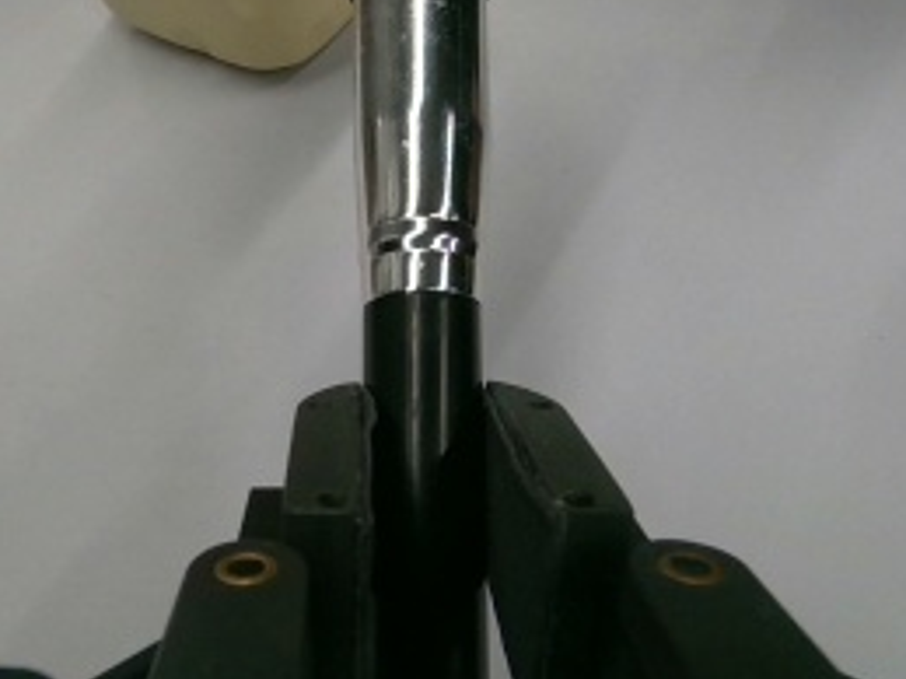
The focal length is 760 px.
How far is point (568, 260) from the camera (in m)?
0.189
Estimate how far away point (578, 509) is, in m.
0.067
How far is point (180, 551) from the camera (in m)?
0.163
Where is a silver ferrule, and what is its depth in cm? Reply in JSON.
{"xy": [421, 22], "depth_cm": 9.1}
